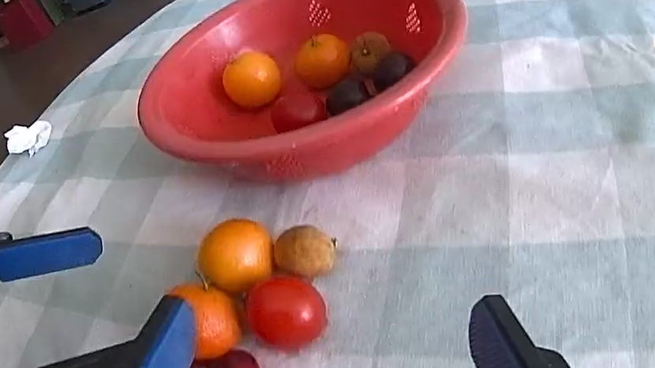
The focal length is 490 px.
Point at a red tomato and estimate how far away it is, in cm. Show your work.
Pixel: (287, 312)
Opposite edges: (267, 279), (304, 344)
Span in pixels = sqrt((304 - 267)^2 + (344 - 279)^2) = 75 px
True span: about 3.1 cm
Distance from the camera = focal length * true span / span in pixels = 490 * 3.1 / 75 = 20.3 cm
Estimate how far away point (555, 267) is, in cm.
19.1
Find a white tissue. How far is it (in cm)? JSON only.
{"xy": [22, 140], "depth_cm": 39.2}
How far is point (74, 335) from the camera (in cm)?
24.4
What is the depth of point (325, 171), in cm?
24.9
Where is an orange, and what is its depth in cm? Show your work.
Pixel: (234, 258)
Opposite edges: (197, 256), (272, 256)
Span in pixels = 272 - 197 = 75 px
True span: about 3.5 cm
Distance from the camera = focal length * true span / span in pixels = 490 * 3.5 / 75 = 22.9 cm
